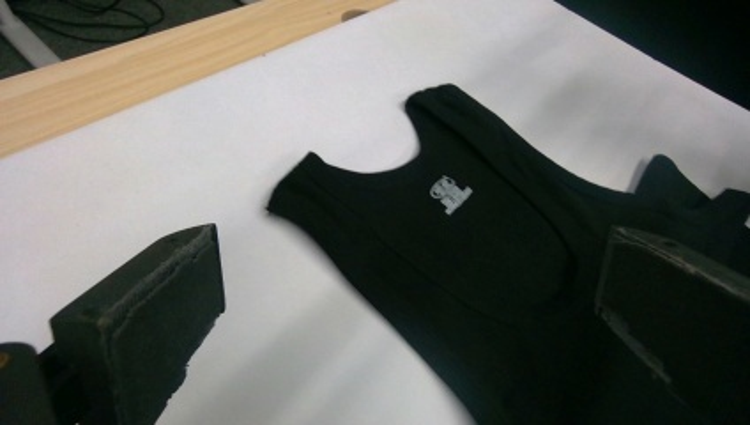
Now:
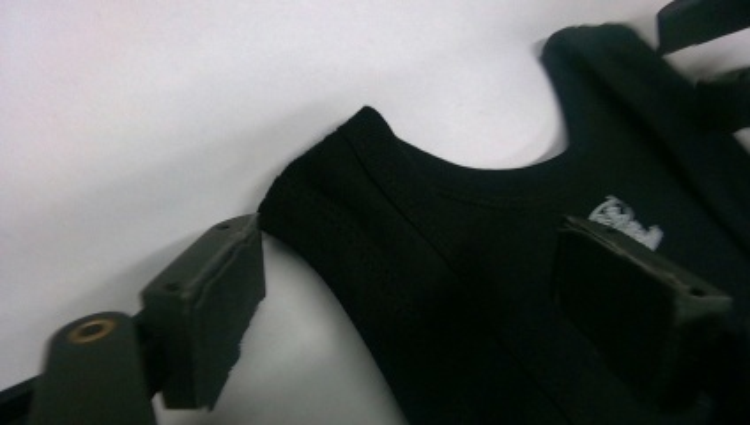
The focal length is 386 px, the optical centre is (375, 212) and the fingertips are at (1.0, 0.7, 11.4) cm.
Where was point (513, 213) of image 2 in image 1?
[391, 190]
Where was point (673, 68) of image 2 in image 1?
[478, 102]
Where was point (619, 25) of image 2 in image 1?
[449, 84]
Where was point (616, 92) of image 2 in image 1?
[445, 121]
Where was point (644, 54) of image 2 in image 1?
[461, 97]
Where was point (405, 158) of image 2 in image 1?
[332, 173]
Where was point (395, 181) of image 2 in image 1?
[329, 183]
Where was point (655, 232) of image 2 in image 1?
[467, 190]
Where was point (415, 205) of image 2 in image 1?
[341, 193]
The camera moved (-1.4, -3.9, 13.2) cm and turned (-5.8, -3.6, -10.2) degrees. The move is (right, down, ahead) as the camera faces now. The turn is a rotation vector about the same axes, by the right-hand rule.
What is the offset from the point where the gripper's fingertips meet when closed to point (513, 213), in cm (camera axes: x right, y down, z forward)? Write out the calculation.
Match in image 1: (391, 190)
Lens distortion: small
Corrected for the turn = (391, 190) rotated by (5.8, 3.6, 10.2) degrees = (423, 156)
Shift in x = 423 - 513 = -90 px
Pixels from centre = 423 - 375 = 48 px
Depth = (focal length · move right - pixels from centre · move ahead) / shift = (386 · (-1.4) - 48 · 13.2) / (-90) = (-540.4 - 633.6) / (-90) = -1174 / (-90) = 13.0 cm
Right of the camera = (x - centre x) · depth / focal length = (513 - 375) · 13.0 / 386 = 4.6 cm
Down from the camera = (y - centre y) · depth / focal length = (213 - 212) · 13.0 / 386 = 0.0 cm
Offset = (right, down, depth) - fingertips = (4.6, 0.0, 13.0) - (1.0, 0.7, 11.4) = (3.6, -0.7, 1.6) cm
Would closing now pinch that exact spot? no
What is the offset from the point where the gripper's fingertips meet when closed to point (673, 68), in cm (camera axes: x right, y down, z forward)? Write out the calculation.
Match in image 1: (478, 102)
Lens distortion: small
Corrected for the turn = (478, 102) rotated by (5.8, 3.6, 10.2) degrees = (531, 79)
Shift in x = 531 - 673 = -142 px
Pixels from centre = 531 - 375 = 156 px
Depth = (focal length · move right - pixels from centre · move ahead) / shift = (386 · (-1.4) - 156 · 13.2) / (-142) = (-540.4 - 2059.2) / (-142) = -2599.6 / (-142) = 18.3 cm
Right of the camera ≈ 14.3 cm
Down from the camera ≈ -6.9 cm
Offset = (right, down, depth) - fingertips = (14.3, -6.9, 18.3) - (1.0, 0.7, 11.4) = (13.3, -7.6, 6.9) cm
Would closing now pinch that exact spot? no
